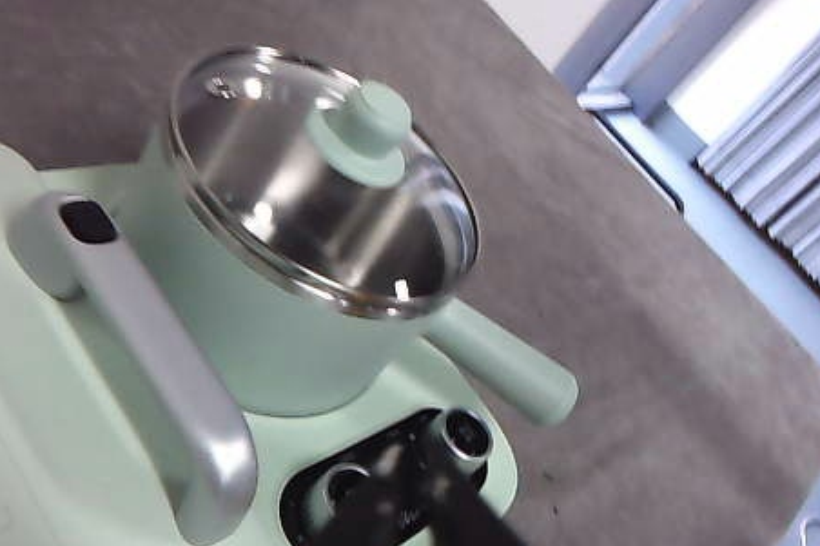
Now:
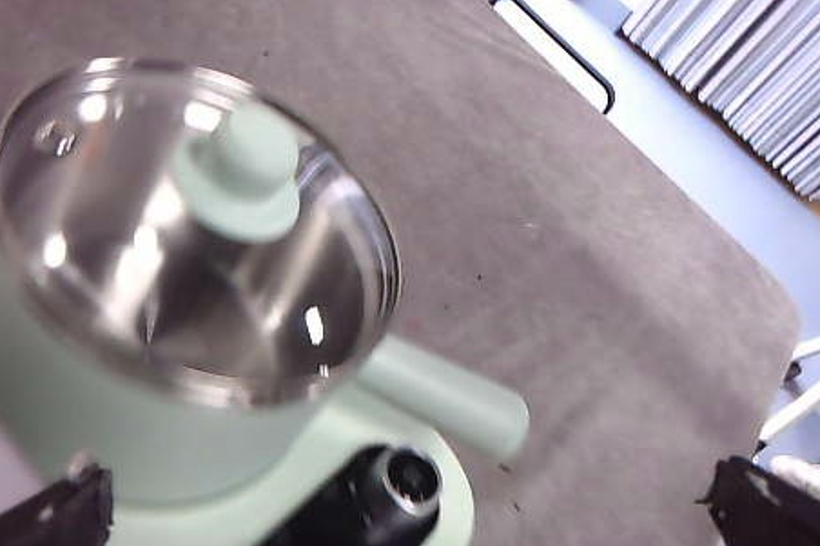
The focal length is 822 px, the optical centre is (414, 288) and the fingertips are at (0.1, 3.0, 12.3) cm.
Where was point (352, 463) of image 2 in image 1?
[414, 418]
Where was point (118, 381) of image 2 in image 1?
[251, 272]
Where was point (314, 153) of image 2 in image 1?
[419, 143]
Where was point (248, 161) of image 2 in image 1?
[373, 117]
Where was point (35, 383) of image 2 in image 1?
[180, 275]
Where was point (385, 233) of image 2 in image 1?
[469, 214]
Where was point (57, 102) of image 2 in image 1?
[225, 70]
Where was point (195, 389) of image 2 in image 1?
[308, 285]
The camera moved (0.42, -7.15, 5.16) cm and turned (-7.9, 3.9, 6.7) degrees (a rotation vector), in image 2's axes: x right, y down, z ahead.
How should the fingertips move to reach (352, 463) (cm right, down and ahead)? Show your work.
Match in image 1: (414, 418)
Lens distortion: small
With the camera's turn undone = (414, 418) rotated by (7.9, -3.9, -6.7) degrees = (367, 306)
Disparity in y = 306 - 463 = -157 px
Pixels from centre = 306 - 288 = 18 px
Depth = (focal length * move down - pixels from centre * move ahead) / disparity = (822 * (-7.15) - 18 * 5.16) / (-157) = (-5877.3 - 92.88) / (-157) = -5970.18 / (-157) = 38.0 cm
Right of the camera = (x - centre x) * depth / focal length = (352 - 414) * 38.0 / 822 = -2.9 cm
Down from the camera = (y - centre y) * depth / focal length = (463 - 288) * 38.0 / 822 = 8.1 cm
From the fingertips = (right, down, depth) - fingertips = (-2.9, 8.1, 38.0) - (0.1, 3.0, 12.3) = (-3.0, 5.1, 25.7) cm
Between the fingers? no
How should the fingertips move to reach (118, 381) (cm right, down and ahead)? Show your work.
Match in image 1: (251, 272)
Lens distortion: small
With the camera's turn undone = (251, 272) rotated by (7.9, -3.9, -6.7) degrees = (182, 180)
Disparity in y = 180 - 381 = -201 px
Pixels from centre = 180 - 288 = -108 px
Depth = (focal length * move down - pixels from centre * move ahead) / disparity = (822 * (-7.15) - (-108) * 5.16) / (-201) = (-5877.3 - (-557.28)) / (-201) = -5320.02 / (-201) = 26.5 cm
Right of the camera = (x - centre x) * depth / focal length = (118 - 414) * 26.5 / 822 = -9.5 cm
Down from the camera = (y - centre y) * depth / focal length = (381 - 288) * 26.5 / 822 = 3.0 cm
From the fingertips = (right, down, depth) - fingertips = (-9.5, 3.0, 26.5) - (0.1, 3.0, 12.3) = (-9.6, 0.0, 14.2) cm
Between the fingers? no
